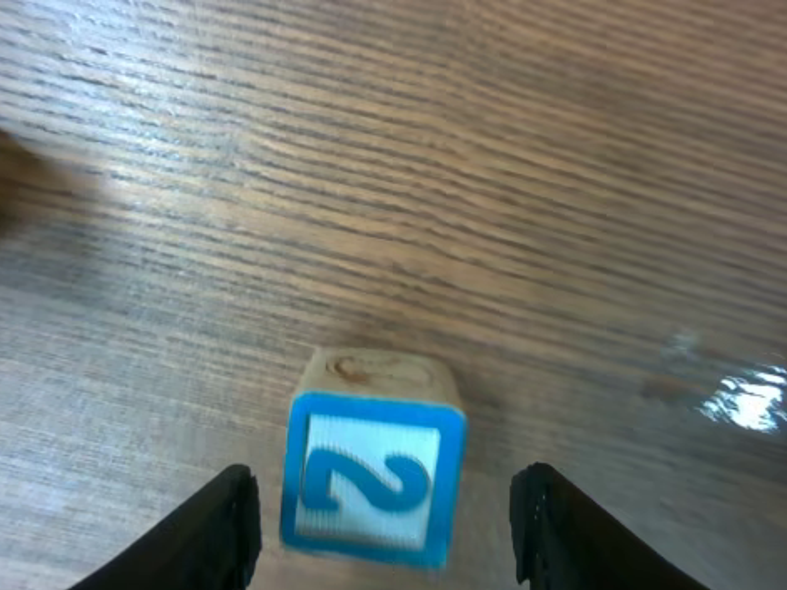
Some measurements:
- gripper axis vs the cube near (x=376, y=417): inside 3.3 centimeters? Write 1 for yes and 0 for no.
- 1
